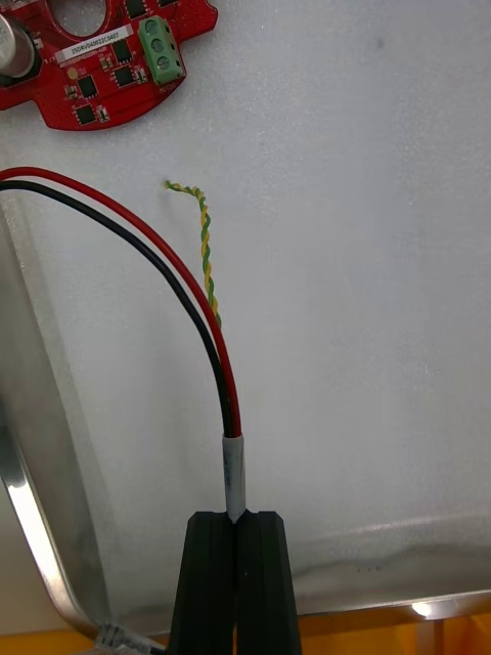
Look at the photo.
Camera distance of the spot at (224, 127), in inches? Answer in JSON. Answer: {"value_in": 5.8}
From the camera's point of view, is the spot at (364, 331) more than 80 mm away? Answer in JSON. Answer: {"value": true}
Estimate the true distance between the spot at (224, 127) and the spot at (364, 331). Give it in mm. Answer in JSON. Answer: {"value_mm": 95}
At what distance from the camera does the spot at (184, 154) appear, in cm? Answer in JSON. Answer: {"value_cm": 14.9}
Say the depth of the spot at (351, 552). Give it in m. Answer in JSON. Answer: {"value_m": 0.189}
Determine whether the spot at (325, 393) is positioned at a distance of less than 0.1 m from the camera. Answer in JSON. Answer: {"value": false}
